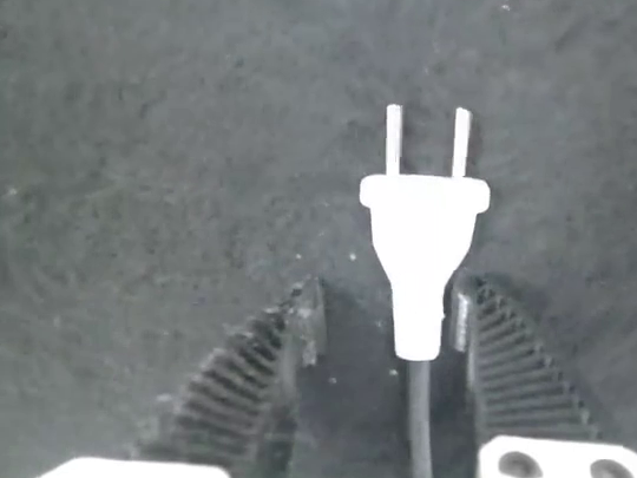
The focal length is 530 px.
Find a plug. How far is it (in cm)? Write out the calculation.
Location: (422, 214)
Opposite edges: (371, 212), (469, 246)
Size in pixels = √((469 − 371)² + (246 − 212)²) = 104 px
Actual size ≈ 2.1 cm
Depth = focal length × actual size ÷ size in pixels = 530 × 2.1 ÷ 104 = 10.7 cm
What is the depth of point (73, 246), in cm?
11.1
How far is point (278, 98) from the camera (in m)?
0.105
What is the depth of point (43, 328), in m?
0.116
